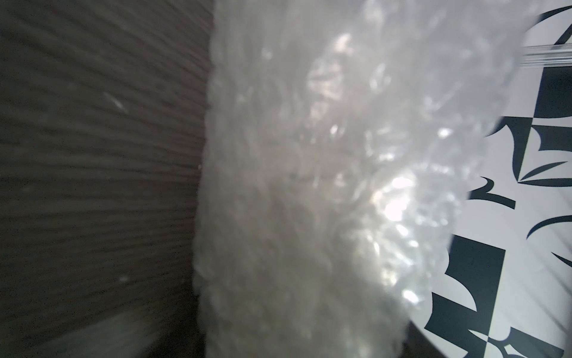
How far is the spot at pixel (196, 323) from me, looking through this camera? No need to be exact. 7 centimeters
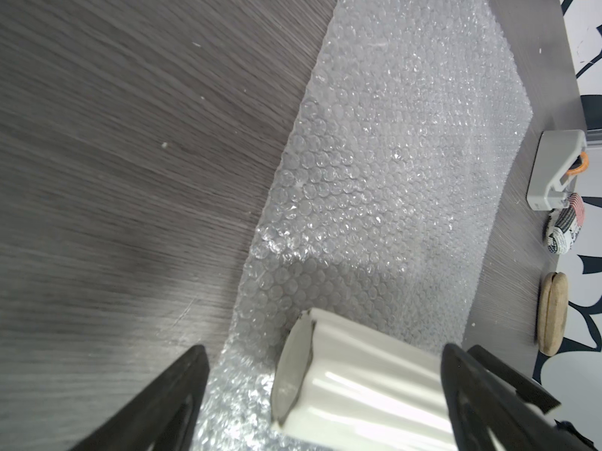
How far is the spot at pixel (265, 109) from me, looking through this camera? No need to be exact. 14 centimeters
